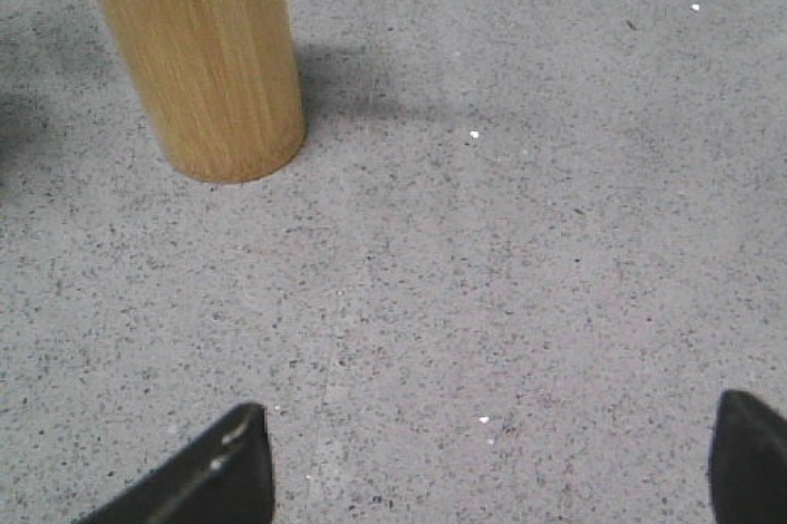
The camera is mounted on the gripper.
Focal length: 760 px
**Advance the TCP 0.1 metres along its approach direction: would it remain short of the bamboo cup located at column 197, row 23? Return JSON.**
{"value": true}

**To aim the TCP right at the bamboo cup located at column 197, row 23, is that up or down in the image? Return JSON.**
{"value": "up"}

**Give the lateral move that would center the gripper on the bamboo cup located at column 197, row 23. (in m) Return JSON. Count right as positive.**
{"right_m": -0.130}

